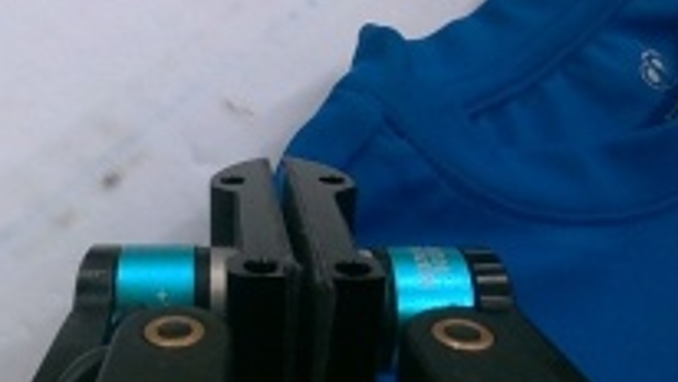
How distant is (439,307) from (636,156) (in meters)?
0.099

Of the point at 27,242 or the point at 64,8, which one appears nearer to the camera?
the point at 27,242

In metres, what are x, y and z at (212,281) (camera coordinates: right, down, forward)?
(-0.016, 0.011, 0.087)

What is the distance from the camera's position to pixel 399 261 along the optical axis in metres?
0.093

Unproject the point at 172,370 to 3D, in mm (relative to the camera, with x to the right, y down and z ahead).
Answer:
(-16, 17, 67)

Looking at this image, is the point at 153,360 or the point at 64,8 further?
the point at 64,8

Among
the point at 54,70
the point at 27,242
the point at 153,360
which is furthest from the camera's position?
the point at 54,70

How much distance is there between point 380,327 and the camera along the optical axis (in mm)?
86

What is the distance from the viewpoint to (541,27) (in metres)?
0.184

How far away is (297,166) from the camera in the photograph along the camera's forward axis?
117 mm

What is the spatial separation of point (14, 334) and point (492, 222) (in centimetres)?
9.3

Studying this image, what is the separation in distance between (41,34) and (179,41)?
32 mm

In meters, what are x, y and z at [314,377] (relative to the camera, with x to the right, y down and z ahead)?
(-0.003, 0.023, 0.088)

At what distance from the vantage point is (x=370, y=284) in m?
0.084

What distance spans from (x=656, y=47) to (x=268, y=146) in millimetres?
103

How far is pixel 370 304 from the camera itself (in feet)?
0.277

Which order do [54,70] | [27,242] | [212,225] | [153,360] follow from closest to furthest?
1. [153,360]
2. [212,225]
3. [27,242]
4. [54,70]

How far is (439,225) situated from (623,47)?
0.251 feet

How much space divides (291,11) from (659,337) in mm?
104

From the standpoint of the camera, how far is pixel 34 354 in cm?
11.9

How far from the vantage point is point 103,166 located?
0.141m

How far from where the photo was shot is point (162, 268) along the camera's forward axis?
8.7 cm

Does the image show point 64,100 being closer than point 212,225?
No
